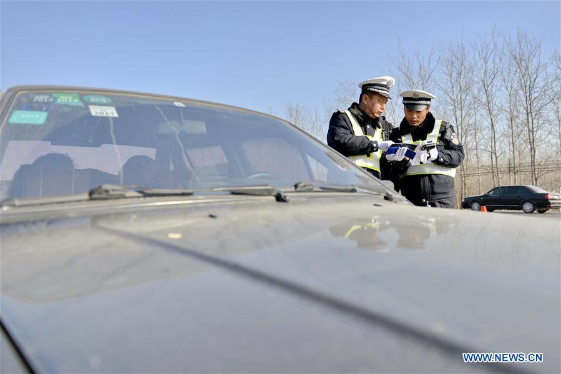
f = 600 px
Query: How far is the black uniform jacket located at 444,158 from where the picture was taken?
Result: 14 feet.
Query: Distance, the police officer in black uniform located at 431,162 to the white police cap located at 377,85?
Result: About 2 feet, straight-line.
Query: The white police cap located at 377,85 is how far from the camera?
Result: That's 15 feet.
